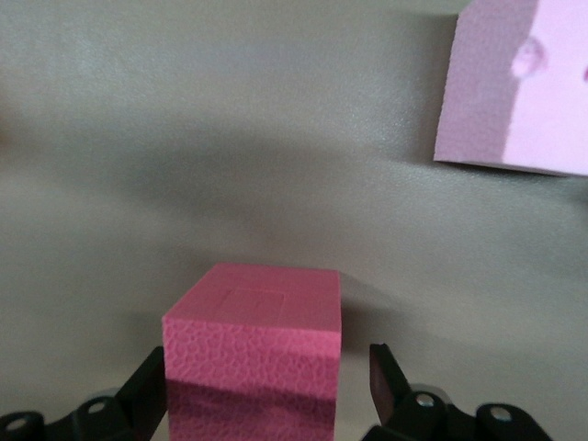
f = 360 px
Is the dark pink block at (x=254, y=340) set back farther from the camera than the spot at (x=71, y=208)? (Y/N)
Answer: N.
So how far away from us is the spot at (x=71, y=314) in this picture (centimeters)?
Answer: Approximately 18.7 centimeters.
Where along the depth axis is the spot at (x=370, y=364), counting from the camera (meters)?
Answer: Approximately 0.146 meters.
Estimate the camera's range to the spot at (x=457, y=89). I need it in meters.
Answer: Approximately 0.136 meters.
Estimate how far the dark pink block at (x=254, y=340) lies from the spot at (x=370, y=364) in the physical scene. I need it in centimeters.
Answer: Approximately 6.0 centimeters.
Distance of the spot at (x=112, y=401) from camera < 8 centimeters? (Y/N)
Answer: N.
